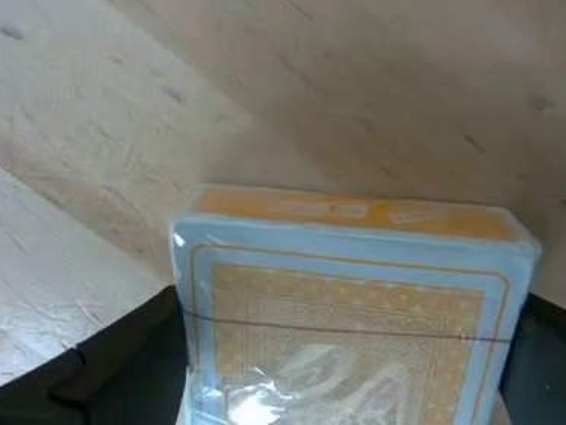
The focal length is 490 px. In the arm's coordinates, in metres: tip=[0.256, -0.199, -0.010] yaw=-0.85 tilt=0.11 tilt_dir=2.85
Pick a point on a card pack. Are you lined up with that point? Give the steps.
Card pack: pixel (345, 282)
Spot straight below the gripper: (341, 302)
Offset right in the picture ≈ 0.000 m
Offset up in the picture ≈ 0.014 m
Picture right, in the arm's axes = (cos(yaw), sin(yaw)) = (cos(-0.85), sin(-0.85)) = (0.660, -0.751)
Picture up, in the arm's axes = (-sin(yaw), cos(yaw)) = (0.751, 0.660)
Move = offset right × picture right + offset up × picture up = 0.000 × (0.660, -0.751) + 0.014 × (0.751, 0.660) = (0.011, 0.009) m
New position = tip + move = (0.256, -0.199) + (0.011, 0.009) = (0.267, -0.190) m
Distance to move = √(0.011² + 0.009²) = 0.014 m
Lined up (within 0.02 m)? 0.014 < 0.02, so yes
